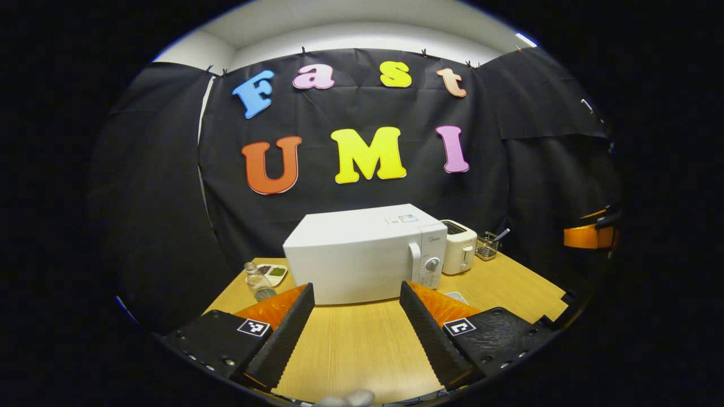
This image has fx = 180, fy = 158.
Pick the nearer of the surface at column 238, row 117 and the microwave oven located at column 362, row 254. microwave oven located at column 362, row 254
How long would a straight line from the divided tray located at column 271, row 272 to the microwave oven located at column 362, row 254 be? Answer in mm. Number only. 441
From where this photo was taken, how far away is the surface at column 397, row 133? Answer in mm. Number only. 795
